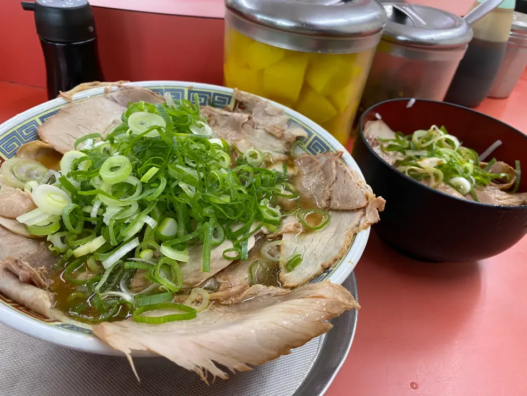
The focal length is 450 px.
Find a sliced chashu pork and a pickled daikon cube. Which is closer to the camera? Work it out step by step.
Sliced chashu pork: pixel (235, 330), depth ≈ 19.9 cm
Pickled daikon cube: pixel (331, 72), depth ≈ 31.6 cm
Depths: 19.9 < 31.6
Closer: sliced chashu pork
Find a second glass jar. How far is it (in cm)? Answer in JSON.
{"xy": [299, 80], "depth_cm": 32.0}
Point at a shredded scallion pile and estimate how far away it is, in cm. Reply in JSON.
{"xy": [442, 160], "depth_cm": 30.7}
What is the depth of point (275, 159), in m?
0.31
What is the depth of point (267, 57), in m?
0.31
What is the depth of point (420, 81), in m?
0.39
